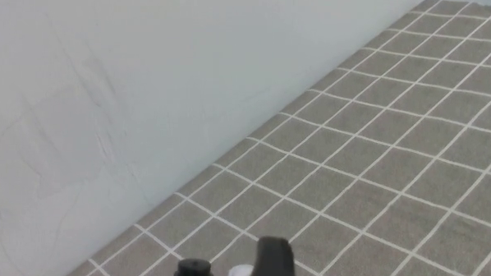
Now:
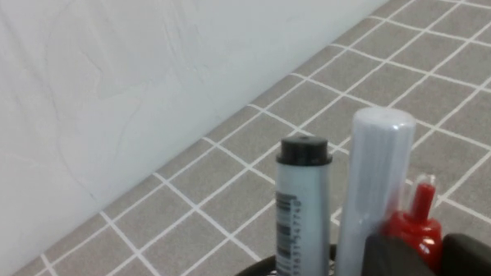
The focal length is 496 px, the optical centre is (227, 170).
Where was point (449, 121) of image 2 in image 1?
[331, 208]
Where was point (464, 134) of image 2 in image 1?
[341, 218]
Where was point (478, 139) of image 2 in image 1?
[352, 223]
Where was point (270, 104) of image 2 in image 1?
[193, 193]
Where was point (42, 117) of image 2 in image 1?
out of view
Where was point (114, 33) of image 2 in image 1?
[48, 144]
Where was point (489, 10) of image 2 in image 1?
[373, 107]
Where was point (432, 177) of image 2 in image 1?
[314, 256]
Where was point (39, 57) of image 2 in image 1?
out of view
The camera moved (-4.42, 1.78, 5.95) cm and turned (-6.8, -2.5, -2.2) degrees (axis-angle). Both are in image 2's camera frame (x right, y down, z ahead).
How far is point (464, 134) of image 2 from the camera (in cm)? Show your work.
Same point in image 1: (341, 218)
Lens distortion: small
With the camera's turn undone = (341, 218) rotated by (6.8, 2.5, 2.2) degrees = (363, 164)
Parallax in x = 363 − 464 = -101 px
Pixels from centre = 363 − 227 = 136 px
Depth = (focal length × move right − pixels from centre × move ahead) ÷ parallax = (496 × (-4.42) − 136 × 5.95) ÷ (-101) = (-2192.32 − 809.2) ÷ (-101) = -3001.52 ÷ (-101) = 29.7 cm
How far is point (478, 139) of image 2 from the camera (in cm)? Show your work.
Same point in image 1: (352, 223)
Lens distortion: small
With the camera's turn undone = (352, 223) rotated by (6.8, 2.5, 2.2) degrees = (373, 169)
Parallax in x = 373 − 478 = -105 px
Pixels from centre = 373 − 227 = 146 px
Depth = (focal length × move right − pixels from centre × move ahead) ÷ parallax = (496 × (-4.42) − 146 × 5.95) ÷ (-105) = (-2192.32 − 868.7) ÷ (-105) = -3061.02 ÷ (-105) = 29.2 cm
